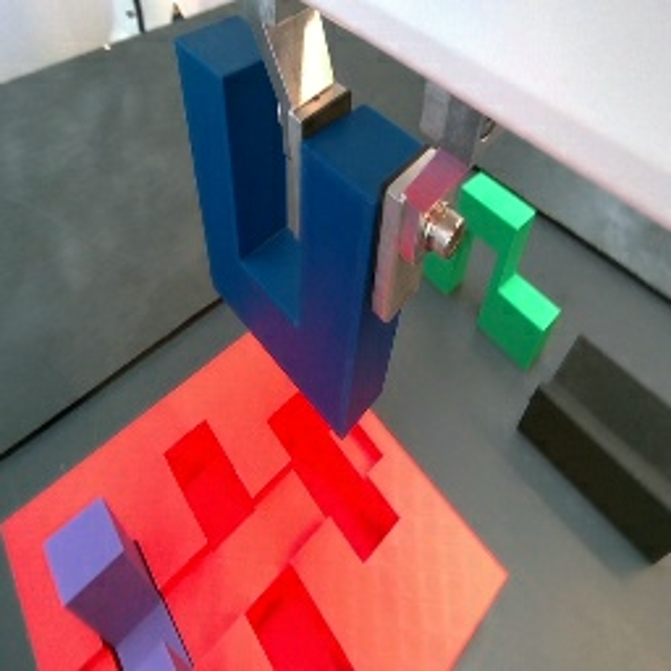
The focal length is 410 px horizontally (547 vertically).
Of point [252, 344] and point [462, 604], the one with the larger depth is point [252, 344].
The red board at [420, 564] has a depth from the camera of 26 cm.
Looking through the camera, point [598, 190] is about 49 cm away.
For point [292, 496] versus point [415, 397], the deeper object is point [415, 397].
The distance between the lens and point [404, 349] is 41 cm.
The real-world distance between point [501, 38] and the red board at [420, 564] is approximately 24 cm.
